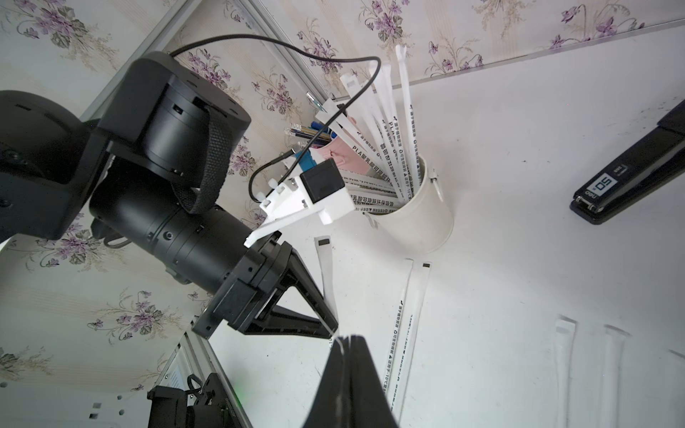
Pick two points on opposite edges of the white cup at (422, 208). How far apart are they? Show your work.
True span ≈ 8.2 cm
Edge pixels: (394, 238), (441, 189)
Span in the image = √((441 - 394)² + (238 - 189)²) = 68 px
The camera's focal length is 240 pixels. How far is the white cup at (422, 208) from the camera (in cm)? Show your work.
Distance = focal length × true span / span in the image = 240 × 8.2 / 68 = 28.9 cm
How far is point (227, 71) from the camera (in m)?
0.630
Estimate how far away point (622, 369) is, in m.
0.204
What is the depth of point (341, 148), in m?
0.445
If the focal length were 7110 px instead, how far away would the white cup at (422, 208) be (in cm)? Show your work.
Distance = focal length × true span / span in the image = 7110 × 8.2 / 68 = 857.4 cm
